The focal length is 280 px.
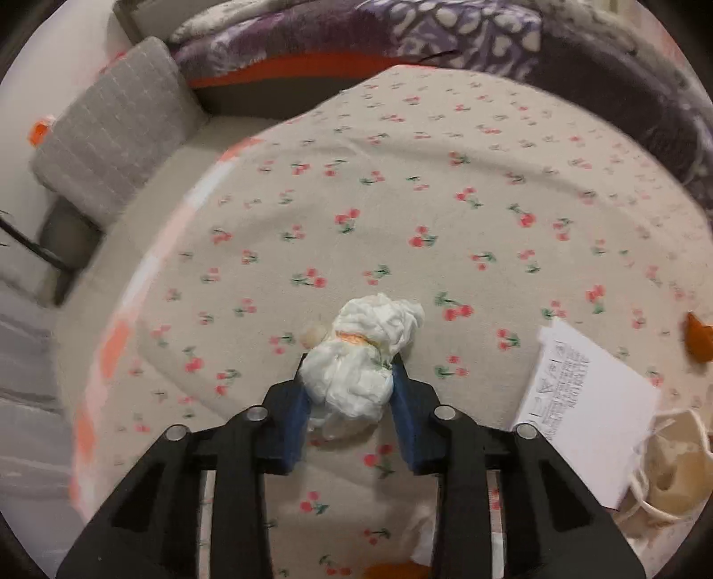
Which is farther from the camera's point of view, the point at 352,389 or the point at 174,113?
the point at 174,113

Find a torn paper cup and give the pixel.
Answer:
(669, 467)

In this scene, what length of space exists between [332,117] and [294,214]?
11.8cm

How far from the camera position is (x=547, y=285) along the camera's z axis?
12.0 cm

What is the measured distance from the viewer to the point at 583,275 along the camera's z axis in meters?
0.116

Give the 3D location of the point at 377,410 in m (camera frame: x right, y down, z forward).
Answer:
(0.010, 0.043, 0.098)

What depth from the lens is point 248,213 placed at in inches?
7.08

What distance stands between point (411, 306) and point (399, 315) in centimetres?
1.1

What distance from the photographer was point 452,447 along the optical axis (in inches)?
2.43

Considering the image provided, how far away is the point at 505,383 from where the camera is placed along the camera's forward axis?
0.110m

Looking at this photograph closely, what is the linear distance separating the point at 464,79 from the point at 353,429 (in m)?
0.336

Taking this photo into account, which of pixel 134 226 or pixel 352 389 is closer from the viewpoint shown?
pixel 352 389

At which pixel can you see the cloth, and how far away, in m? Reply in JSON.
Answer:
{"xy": [401, 200], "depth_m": 0.156}

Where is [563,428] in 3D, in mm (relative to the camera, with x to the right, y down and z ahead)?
(93, 58, 83)

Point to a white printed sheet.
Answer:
(583, 396)

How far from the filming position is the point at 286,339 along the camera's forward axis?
0.461 feet

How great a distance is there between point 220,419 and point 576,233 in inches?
9.37

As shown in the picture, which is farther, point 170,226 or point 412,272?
point 170,226

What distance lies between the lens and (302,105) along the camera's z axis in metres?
0.580

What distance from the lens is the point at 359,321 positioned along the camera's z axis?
4.22 inches

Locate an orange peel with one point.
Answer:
(695, 339)
